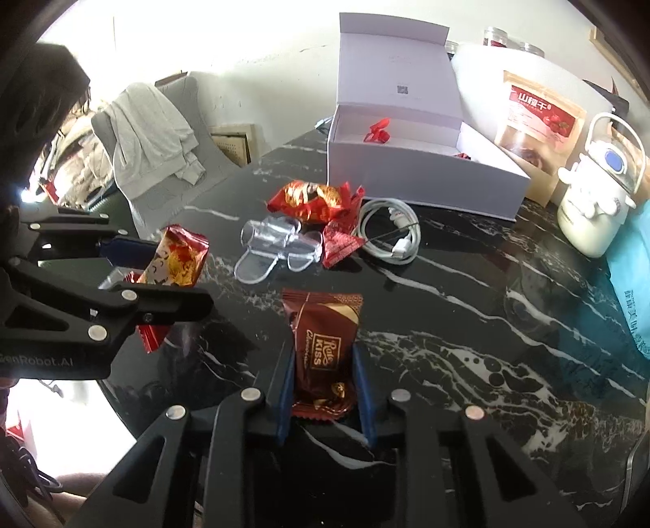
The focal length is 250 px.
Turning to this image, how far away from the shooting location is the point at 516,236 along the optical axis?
8.09 inches

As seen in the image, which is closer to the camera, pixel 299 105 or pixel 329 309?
pixel 329 309

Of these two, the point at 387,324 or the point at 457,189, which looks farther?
the point at 457,189

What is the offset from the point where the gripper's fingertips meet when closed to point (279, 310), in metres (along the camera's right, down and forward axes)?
(-0.029, -0.018, 0.028)

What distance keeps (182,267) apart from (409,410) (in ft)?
0.405

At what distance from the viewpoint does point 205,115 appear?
83.5 centimetres

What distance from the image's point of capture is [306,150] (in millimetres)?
330

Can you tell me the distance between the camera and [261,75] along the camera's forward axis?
2.029 feet

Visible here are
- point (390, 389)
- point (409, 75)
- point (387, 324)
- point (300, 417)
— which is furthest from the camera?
point (409, 75)

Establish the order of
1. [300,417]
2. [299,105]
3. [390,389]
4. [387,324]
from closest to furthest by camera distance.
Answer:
[390,389]
[300,417]
[387,324]
[299,105]

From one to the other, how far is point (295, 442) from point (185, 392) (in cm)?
7.0

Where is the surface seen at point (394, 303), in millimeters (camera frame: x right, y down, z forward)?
(46, 15, 158)

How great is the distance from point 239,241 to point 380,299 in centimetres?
12.5

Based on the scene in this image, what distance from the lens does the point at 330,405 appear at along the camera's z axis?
111 millimetres

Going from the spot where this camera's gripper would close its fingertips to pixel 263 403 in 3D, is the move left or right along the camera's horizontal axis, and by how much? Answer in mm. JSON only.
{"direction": "left", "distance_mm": 21}

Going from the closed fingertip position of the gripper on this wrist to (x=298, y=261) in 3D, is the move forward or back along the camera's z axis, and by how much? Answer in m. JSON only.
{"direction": "forward", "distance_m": 0.041}

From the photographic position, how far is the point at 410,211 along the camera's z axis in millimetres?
196

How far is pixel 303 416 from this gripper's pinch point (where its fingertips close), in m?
0.037

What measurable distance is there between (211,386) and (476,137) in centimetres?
44.2

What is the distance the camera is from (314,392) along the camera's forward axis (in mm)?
110

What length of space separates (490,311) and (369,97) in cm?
37.5

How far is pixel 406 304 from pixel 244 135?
3.153ft

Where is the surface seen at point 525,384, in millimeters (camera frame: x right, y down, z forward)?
(132, 67, 113)

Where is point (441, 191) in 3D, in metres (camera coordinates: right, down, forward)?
(0.117, -0.089, 0.217)

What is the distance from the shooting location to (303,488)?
0.292ft

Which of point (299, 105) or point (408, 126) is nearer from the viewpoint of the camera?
point (408, 126)

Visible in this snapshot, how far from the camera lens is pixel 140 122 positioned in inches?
20.63
